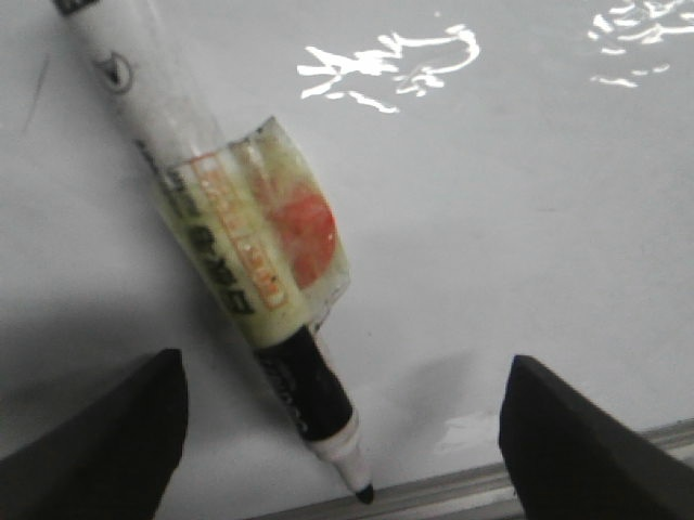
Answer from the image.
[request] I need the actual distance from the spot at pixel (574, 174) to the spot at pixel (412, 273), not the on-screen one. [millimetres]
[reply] Straight line: 48 millimetres.
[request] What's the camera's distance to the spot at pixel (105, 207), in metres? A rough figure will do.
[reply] 0.12 metres from the camera.
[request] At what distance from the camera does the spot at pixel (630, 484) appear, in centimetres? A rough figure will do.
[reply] The camera is 7 centimetres from the spot at pixel (630, 484).
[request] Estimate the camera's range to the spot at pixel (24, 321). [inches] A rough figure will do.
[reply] The spot at pixel (24, 321) sits about 5 inches away.
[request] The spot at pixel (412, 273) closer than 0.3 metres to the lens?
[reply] yes
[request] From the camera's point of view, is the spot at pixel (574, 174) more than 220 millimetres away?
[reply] no
